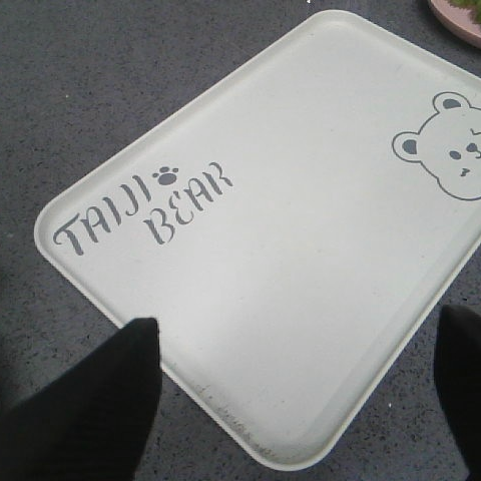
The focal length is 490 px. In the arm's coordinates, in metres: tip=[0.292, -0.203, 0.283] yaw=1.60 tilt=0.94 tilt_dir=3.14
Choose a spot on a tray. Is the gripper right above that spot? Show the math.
Tray: at (292, 220)
Spot straight below the gripper: (272, 454)
Gap right in the picture: about 0.012 m
Gap up in the picture: about 0.166 m
Picture right, in the arm's axes = (cos(yaw), sin(yaw)) = (cos(1.60), sin(1.60)) = (-0.029, 1.000)
Picture up, in the arm's axes = (-sin(yaw), cos(yaw)) = (-1.000, -0.029)
Move = gap right * picture right + gap up * picture up = 0.012 * (-0.029, 1.000) + 0.166 * (-1.000, -0.029) = (-0.166, 0.007) m
New position = tip + move = (0.292, -0.203) + (-0.166, 0.007) = (0.126, -0.196) m
Distance to move = sqrt((-0.166)^2 + 0.007^2) = 0.166 m
Lined up (within 0.02 m)? 0.166 >= 0.02, so no
